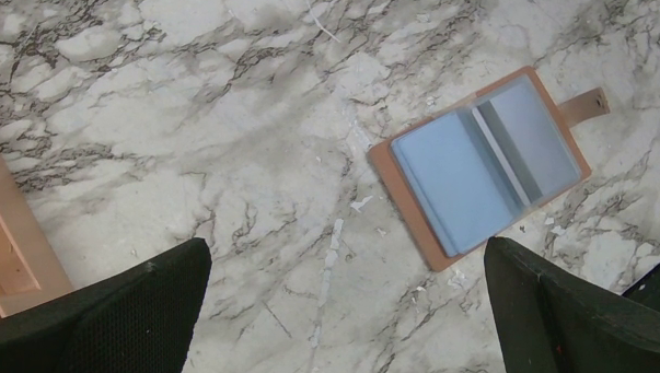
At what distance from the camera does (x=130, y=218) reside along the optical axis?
0.324 metres

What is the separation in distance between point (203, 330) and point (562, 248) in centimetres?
27.5

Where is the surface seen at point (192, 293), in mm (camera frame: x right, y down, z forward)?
(-39, 30, 138)

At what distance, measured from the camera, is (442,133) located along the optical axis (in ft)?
1.142

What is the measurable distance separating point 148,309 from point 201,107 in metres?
0.249

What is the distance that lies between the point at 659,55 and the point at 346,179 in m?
0.309

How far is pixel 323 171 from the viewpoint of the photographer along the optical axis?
0.345 meters

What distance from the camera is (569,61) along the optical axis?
385 mm

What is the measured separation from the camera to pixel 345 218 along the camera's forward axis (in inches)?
13.50

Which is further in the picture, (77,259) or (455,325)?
(455,325)

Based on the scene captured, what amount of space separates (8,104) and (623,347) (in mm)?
368

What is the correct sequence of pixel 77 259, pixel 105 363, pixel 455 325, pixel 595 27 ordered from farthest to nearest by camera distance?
pixel 595 27
pixel 455 325
pixel 77 259
pixel 105 363

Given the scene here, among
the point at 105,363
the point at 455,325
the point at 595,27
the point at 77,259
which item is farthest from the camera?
the point at 595,27

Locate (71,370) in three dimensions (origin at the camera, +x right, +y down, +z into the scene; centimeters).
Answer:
(-4.3, 3.1, 8.3)

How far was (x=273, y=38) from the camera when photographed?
353mm

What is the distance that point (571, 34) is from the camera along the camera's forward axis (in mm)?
389

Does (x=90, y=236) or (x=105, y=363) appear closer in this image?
(x=105, y=363)

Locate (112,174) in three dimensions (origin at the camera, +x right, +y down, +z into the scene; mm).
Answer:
(-143, -8, 326)

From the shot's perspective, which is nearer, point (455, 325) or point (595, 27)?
point (455, 325)

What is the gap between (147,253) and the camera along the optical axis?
32.3cm

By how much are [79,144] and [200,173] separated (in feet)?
0.260

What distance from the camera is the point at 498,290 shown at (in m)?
0.132

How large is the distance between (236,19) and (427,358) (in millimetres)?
283
